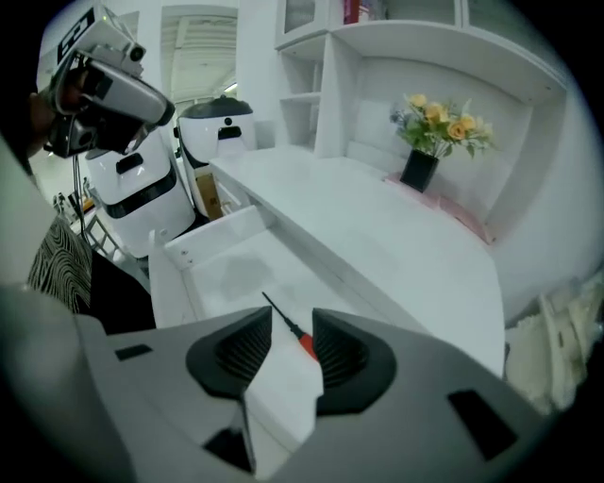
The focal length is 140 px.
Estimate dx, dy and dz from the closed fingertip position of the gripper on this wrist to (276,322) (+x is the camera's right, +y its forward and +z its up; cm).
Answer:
(-2.4, 12.6, -9.3)

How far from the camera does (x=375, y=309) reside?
249 mm

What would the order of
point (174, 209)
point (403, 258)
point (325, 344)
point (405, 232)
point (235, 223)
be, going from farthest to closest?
point (174, 209) → point (235, 223) → point (405, 232) → point (403, 258) → point (325, 344)

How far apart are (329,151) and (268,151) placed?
0.29 meters

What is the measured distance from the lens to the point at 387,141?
486 millimetres

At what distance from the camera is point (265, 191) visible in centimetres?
30.6

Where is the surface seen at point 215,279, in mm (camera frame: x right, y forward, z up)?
(-171, 281, -85)

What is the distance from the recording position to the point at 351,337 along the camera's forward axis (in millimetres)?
61

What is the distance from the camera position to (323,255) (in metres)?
0.20

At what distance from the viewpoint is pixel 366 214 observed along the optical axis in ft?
0.87

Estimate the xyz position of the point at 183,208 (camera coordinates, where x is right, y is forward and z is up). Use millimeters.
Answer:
(-847, 915, 244)

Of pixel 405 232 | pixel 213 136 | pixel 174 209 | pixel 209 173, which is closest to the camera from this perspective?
pixel 405 232

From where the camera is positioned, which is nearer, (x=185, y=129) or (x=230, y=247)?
(x=230, y=247)

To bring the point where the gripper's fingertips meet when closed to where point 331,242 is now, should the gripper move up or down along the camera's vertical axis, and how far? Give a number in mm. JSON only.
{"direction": "up", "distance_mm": 50}

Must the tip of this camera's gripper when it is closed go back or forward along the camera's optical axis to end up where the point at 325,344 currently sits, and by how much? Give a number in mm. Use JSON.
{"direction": "back", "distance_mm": 21}

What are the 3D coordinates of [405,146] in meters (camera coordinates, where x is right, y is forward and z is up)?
(0.466, 0.441, 0.396)

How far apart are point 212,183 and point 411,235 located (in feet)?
2.83

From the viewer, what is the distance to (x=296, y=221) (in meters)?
0.23

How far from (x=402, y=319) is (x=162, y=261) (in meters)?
0.38

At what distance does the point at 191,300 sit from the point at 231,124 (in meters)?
1.05

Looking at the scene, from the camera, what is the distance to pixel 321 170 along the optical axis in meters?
0.44

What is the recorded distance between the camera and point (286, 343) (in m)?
0.21

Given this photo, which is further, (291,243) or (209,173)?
(209,173)

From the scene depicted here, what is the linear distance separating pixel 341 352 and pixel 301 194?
0.952ft

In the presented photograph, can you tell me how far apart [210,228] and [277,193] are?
0.17 metres

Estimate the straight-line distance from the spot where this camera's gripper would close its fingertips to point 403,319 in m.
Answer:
0.14

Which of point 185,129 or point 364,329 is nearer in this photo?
point 364,329
